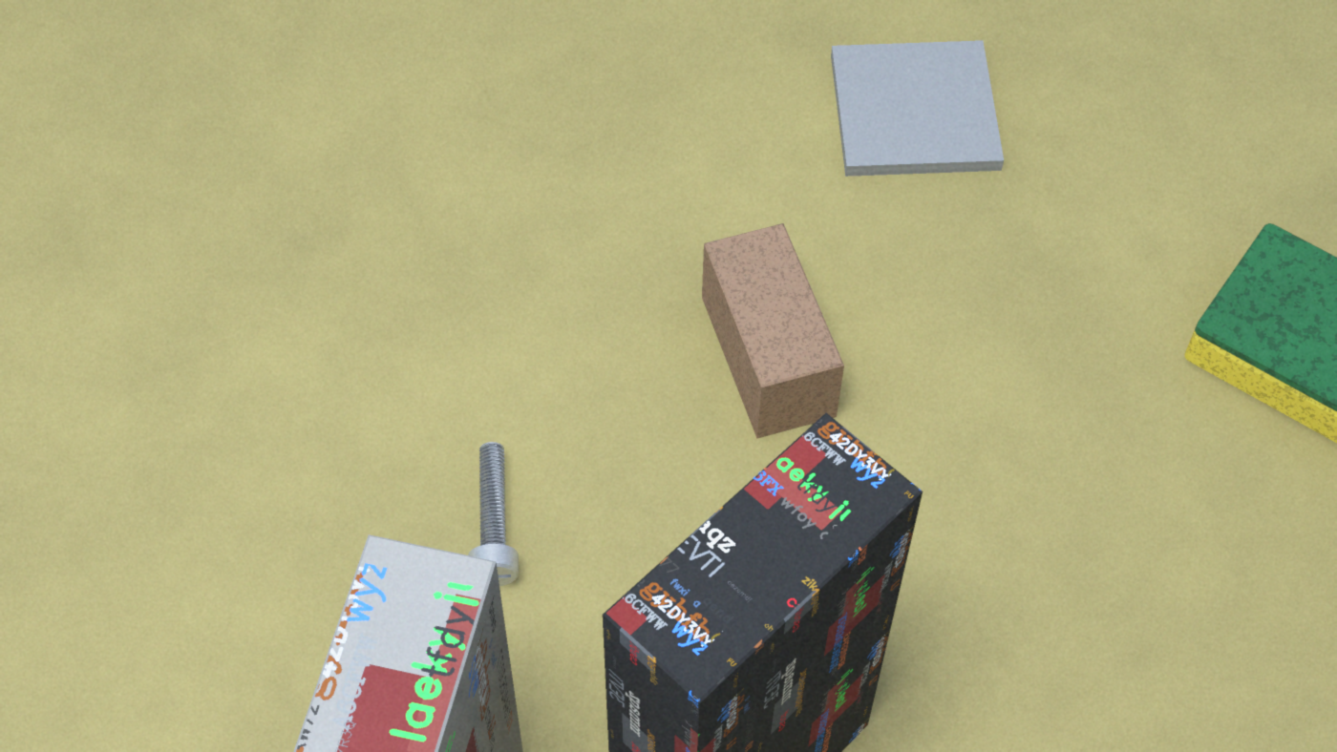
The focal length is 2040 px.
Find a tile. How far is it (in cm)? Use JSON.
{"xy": [916, 108], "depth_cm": 89.5}
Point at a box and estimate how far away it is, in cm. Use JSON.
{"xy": [771, 330], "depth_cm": 79.3}
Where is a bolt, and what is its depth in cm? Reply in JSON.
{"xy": [495, 514], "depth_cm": 77.9}
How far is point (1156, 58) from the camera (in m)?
0.920
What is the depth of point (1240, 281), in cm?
82.5
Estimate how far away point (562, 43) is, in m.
0.922
